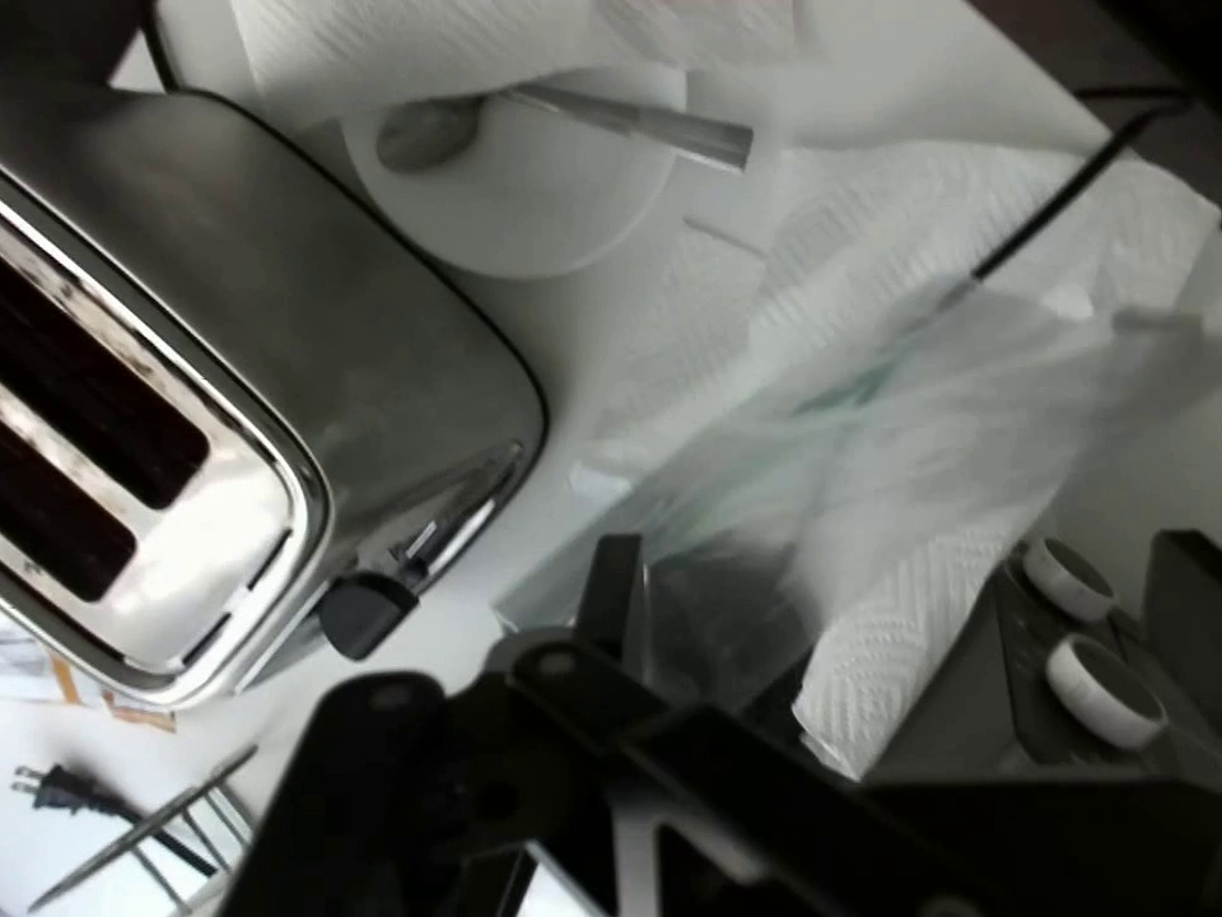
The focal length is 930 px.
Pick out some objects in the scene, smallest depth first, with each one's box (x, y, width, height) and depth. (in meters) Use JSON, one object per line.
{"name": "metal spoon", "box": [376, 85, 378, 88], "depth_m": 0.454}
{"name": "white plate", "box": [344, 65, 342, 214], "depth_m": 0.459}
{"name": "metal rack", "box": [28, 745, 229, 169], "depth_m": 0.573}
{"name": "black power plug", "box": [11, 765, 205, 113], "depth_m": 0.580}

